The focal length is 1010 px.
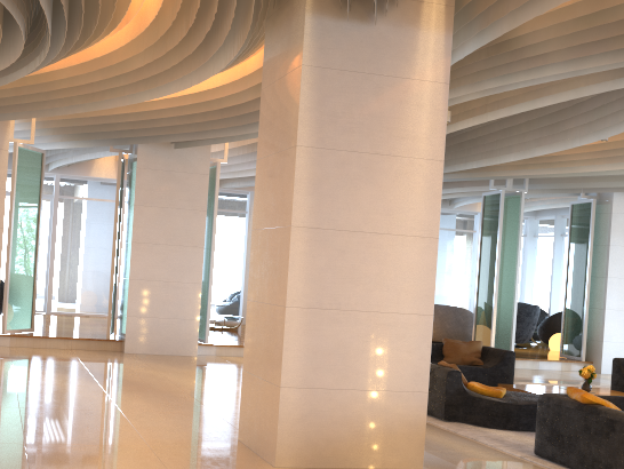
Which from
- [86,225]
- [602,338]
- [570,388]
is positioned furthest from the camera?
[86,225]

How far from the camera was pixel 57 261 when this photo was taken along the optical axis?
2410 centimetres

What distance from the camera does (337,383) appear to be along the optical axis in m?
7.95

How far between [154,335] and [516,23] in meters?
10.7

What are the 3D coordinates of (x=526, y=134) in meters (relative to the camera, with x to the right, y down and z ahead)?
(3.11, -1.44, 14.86)

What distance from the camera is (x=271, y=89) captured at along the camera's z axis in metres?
8.76

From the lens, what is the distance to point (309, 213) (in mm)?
7904

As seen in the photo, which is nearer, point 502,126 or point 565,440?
point 565,440

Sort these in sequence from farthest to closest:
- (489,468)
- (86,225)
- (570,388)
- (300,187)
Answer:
(86,225) > (570,388) > (489,468) > (300,187)

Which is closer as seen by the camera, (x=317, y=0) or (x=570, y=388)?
(x=317, y=0)

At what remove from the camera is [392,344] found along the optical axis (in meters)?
8.09

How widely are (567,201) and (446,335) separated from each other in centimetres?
444

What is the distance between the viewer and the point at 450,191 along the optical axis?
22013mm

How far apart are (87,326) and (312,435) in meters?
13.1

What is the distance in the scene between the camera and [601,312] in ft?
65.1

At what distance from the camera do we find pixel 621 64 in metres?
8.99

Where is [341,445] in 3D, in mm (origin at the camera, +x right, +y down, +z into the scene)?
(230, 1667, 7949)

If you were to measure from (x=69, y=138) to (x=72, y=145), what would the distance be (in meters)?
0.30

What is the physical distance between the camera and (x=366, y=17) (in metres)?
8.08

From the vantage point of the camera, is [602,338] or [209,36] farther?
[602,338]

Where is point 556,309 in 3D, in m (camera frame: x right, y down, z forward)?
(6.31, 1.94, 26.31)

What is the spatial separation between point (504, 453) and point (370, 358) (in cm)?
205

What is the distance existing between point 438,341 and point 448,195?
354 cm
